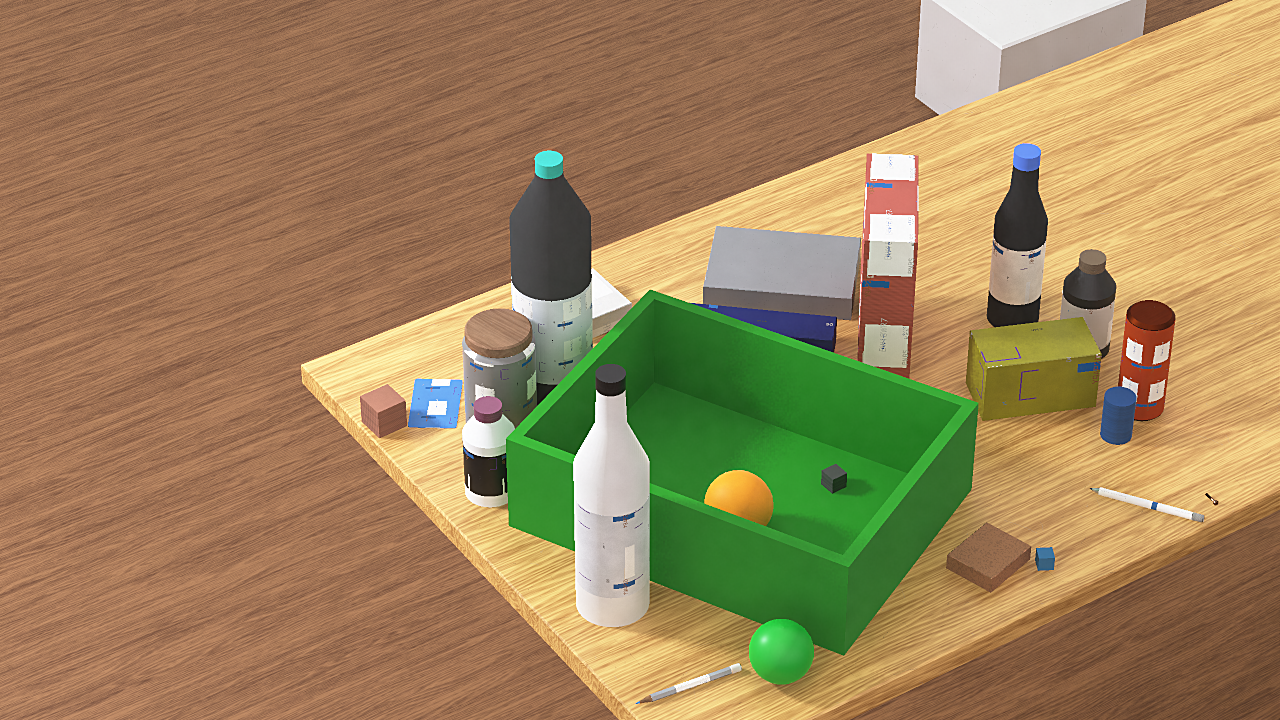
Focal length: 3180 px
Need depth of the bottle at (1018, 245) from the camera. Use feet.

Close to 11.7 ft.

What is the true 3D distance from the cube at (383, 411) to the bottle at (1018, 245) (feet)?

Around 2.4 ft, point to point.

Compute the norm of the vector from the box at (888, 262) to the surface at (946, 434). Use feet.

They're about 0.8 ft apart.

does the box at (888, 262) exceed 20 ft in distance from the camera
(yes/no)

No.

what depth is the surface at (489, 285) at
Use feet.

The surface at (489, 285) sits about 16.2 ft away.

